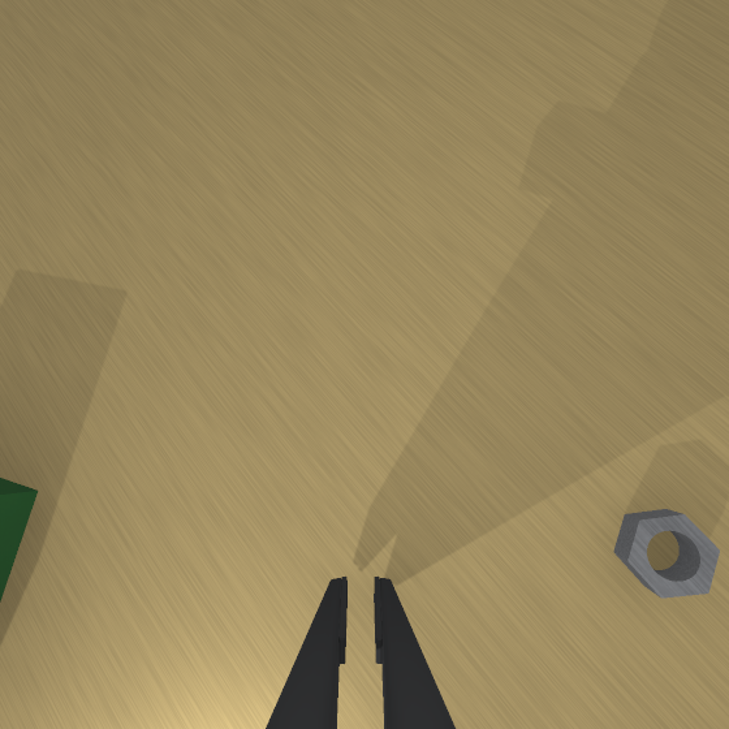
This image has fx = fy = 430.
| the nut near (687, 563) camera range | 9.5 cm. |
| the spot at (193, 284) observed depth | 13.6 cm. |
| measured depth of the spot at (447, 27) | 13.6 cm. |
